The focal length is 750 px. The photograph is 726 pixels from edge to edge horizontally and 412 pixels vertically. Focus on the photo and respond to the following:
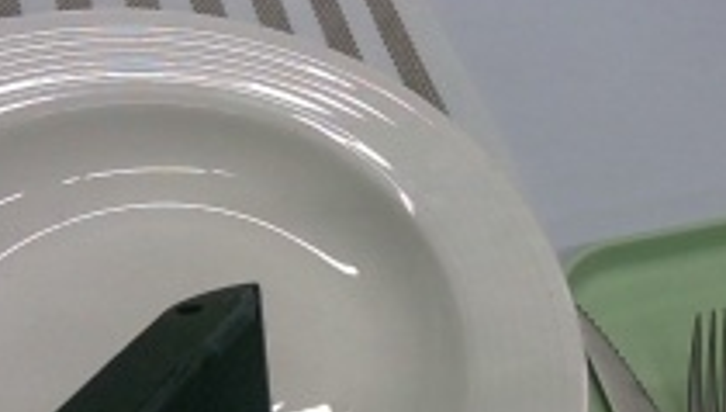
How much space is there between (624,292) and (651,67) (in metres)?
0.130

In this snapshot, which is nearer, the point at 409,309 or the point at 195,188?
the point at 409,309

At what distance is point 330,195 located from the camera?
9.15 inches

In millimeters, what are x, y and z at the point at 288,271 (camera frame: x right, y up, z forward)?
(-21, -20, 225)

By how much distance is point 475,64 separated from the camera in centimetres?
30.9

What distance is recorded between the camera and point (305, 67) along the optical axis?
243mm

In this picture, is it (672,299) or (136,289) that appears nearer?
(136,289)

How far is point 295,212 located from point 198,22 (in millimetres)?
66

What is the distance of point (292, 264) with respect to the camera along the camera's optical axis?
8.93 inches

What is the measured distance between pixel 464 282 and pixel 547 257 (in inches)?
0.97

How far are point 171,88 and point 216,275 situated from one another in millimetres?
57

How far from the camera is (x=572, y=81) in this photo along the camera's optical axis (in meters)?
0.313

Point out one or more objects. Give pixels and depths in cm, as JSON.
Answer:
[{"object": "white deep plate", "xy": [95, 237], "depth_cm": 22.4}]

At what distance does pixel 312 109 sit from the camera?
0.782ft

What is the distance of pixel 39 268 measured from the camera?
0.215 metres

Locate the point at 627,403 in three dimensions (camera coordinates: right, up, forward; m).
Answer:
(0.079, -0.059, 0.213)

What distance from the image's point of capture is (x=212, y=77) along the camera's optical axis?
0.784 feet
